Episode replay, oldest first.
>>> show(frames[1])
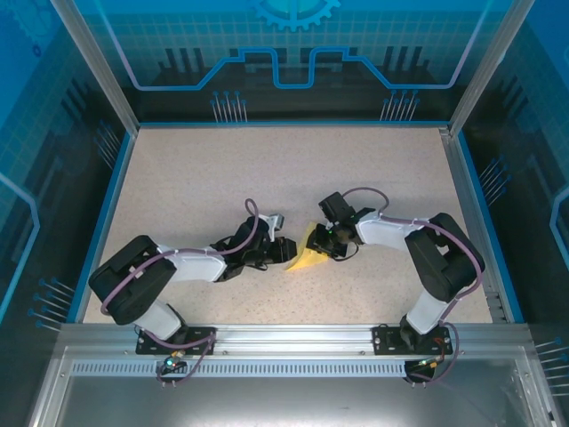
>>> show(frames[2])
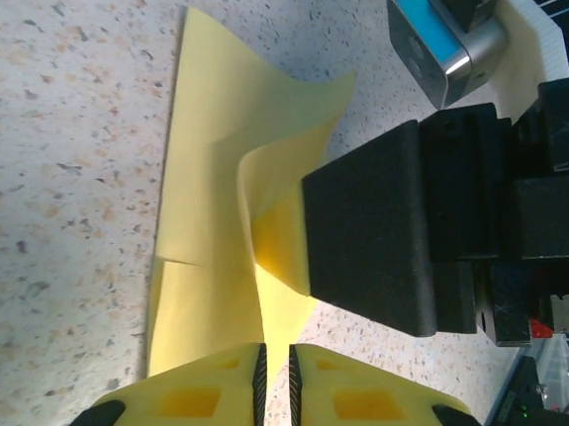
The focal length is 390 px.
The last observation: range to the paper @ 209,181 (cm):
14.9
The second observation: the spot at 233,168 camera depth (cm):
15.8
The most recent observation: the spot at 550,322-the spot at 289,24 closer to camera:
spot at 550,322
